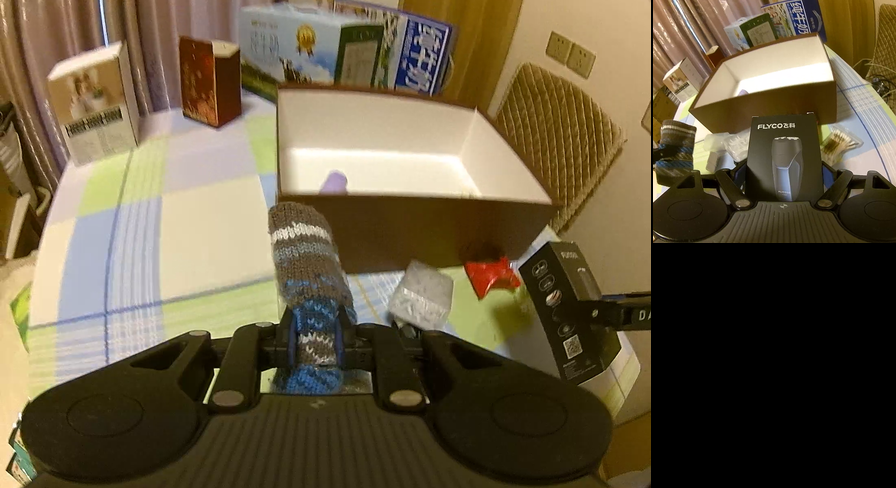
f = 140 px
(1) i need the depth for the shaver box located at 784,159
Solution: 4.8 inches
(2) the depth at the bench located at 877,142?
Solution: 8.6 inches
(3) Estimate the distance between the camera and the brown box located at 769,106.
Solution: 10.4 inches
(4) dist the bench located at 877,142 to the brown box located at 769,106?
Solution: 8.9 inches
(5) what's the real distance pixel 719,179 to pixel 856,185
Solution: 3.5 inches
